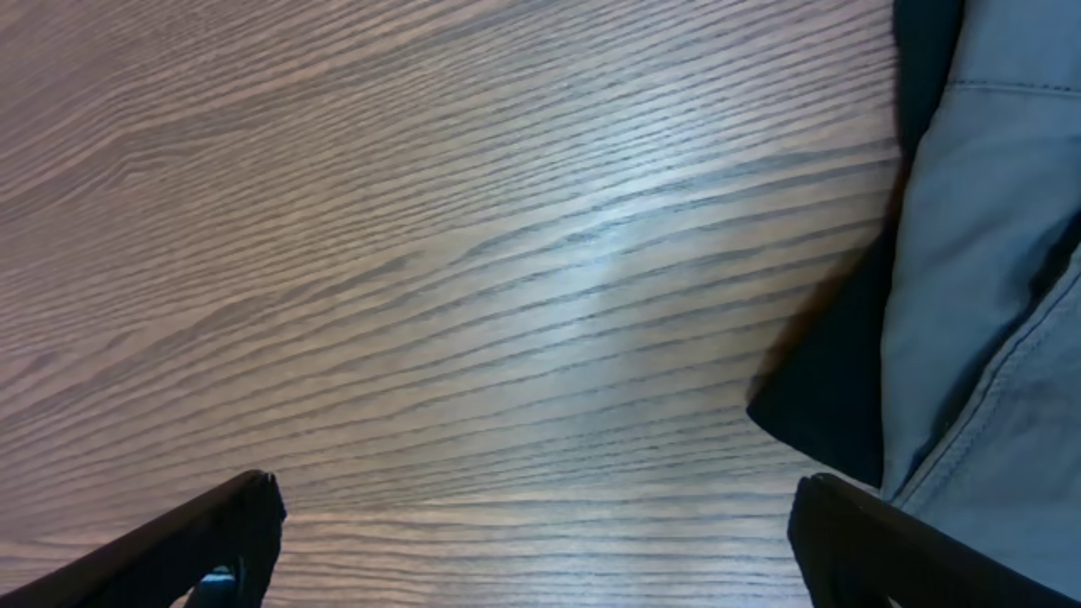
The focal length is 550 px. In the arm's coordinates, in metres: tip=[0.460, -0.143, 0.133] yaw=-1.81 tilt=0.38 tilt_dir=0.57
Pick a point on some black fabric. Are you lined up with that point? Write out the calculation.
Black fabric: pixel (816, 402)
Going straight down, the gripper lands at: (631, 331)
Error right in the image ≈ 0.070 m
Error up in the image ≈ -0.020 m
Image right, in the arm's axes = (cos(yaw), sin(yaw)) = (cos(-1.81), sin(-1.81)) = (-0.237, -0.972)
Image up, in the arm's axes = (-sin(yaw), cos(yaw)) = (0.972, -0.237)
Move = error right × image right + error up × image up = 0.070 × (-0.237, -0.972) + (-0.020) × (0.972, -0.237) = (-0.036, -0.063) m
New position = tip + move = (0.460, -0.143) + (-0.036, -0.063) = (0.424, -0.206) m
Distance to move = √((-0.036)² + (-0.063)²) = 0.073 m
Lined up (within 0.02 m)? 0.073 ≥ 0.02, so no
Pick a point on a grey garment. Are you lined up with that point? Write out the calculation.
Grey garment: pixel (992, 201)
Going straight down, the gripper lands at: (631, 331)
Error right in the image ≈ 0.108 m
Error up in the image ≈ 0.052 m
Image right, in the arm's axes = (cos(yaw), sin(yaw)) = (cos(-1.81), sin(-1.81)) = (-0.237, -0.972)
Image up, in the arm's axes = (-sin(yaw), cos(yaw)) = (0.972, -0.237)
Move = error right × image right + error up × image up = 0.108 × (-0.237, -0.972) + 0.052 × (0.972, -0.237) = (0.025, -0.117) m
New position = tip + move = (0.460, -0.143) + (0.025, -0.117) = (0.485, -0.260) m
Distance to move = √(0.025² + (-0.117)²) = 0.120 m
Lined up (within 0.02 m)? 0.120 ≥ 0.02, so no
